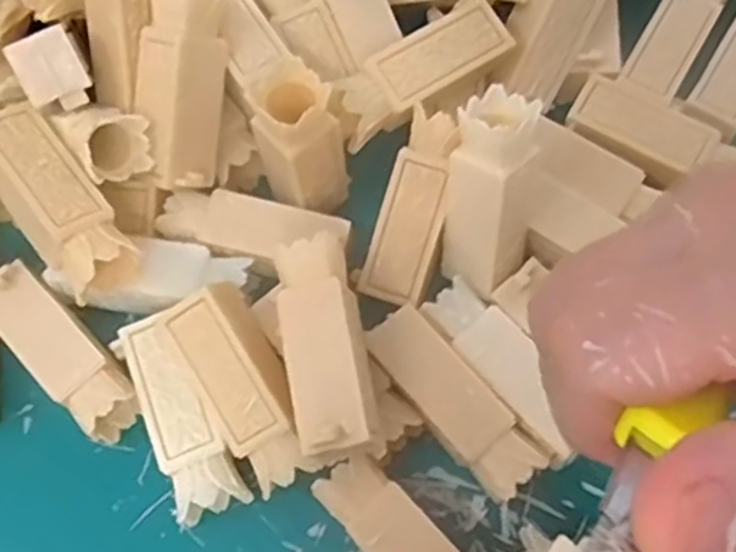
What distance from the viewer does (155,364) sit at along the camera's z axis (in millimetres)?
247

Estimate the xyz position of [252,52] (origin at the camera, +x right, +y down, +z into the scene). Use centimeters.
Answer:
(-3.7, -7.1, 25.9)

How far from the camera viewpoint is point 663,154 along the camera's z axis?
26.5 centimetres

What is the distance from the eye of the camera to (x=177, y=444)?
239 mm

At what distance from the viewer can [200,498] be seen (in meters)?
0.234

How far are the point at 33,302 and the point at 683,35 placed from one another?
23.3cm

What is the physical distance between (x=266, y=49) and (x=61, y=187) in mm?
77

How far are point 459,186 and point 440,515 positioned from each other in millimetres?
99

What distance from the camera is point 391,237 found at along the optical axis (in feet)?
0.821

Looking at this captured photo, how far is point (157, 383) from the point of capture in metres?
0.245

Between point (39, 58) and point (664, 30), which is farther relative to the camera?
point (664, 30)

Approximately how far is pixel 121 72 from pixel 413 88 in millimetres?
93

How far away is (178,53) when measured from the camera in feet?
0.806

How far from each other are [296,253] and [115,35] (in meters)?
0.093

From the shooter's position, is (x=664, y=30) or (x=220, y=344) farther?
(x=664, y=30)

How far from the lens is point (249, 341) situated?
0.236 meters

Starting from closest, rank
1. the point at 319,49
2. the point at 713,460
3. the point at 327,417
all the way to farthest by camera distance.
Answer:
the point at 713,460
the point at 327,417
the point at 319,49

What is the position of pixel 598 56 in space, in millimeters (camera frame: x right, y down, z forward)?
(78, -74, 273)

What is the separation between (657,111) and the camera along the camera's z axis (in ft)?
0.880

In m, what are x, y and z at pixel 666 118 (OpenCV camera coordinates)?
(0.099, -0.052, 0.268)

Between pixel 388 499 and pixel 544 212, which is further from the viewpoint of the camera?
pixel 544 212

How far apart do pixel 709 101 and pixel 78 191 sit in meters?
0.204

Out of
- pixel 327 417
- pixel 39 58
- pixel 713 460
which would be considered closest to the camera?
pixel 713 460
